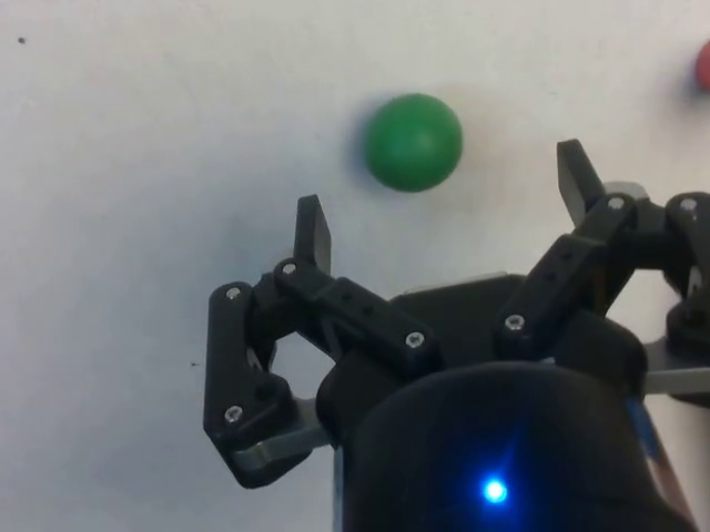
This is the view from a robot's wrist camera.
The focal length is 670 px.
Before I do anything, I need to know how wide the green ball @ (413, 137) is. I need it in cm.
4.1 cm.
